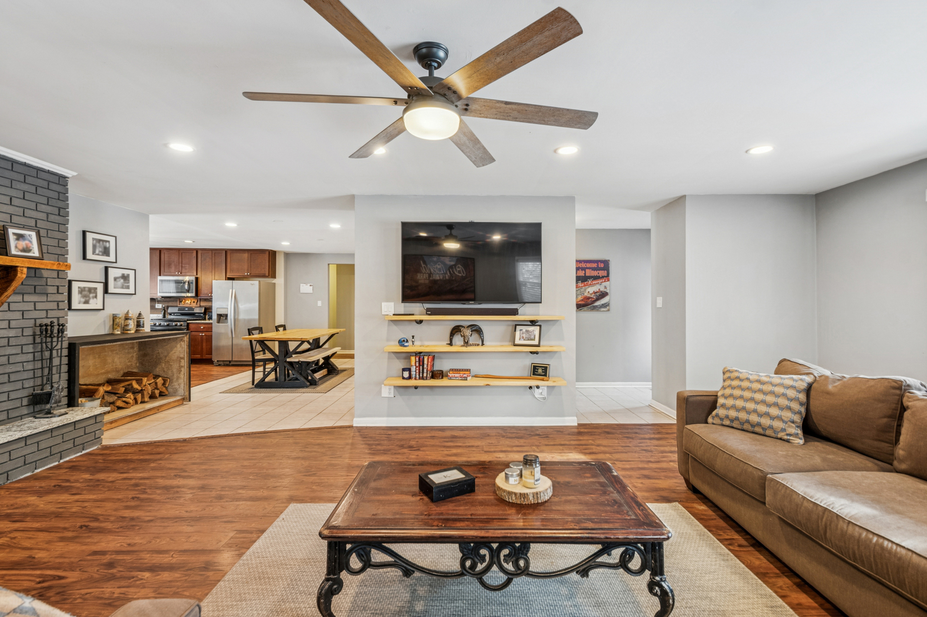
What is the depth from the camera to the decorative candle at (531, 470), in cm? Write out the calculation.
Edge pixels: (531, 453), (531, 488)
Physical size across the line of sight ≈ 13.6 cm
Apparent size = 488 - 453 = 35 px
Focal length ≈ 390 px
Depth = focal length · physical size / apparent size = 390 · 13.6 / 35 = 151.5 cm
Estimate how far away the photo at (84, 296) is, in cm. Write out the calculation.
Edge pixels: (68, 294), (104, 294)
Physical size across the line of sight ≈ 36.9 cm
Apparent size = 104 - 68 = 36 px
Depth = focal length · physical size / apparent size = 390 · 36.9 / 36 = 399.8 cm
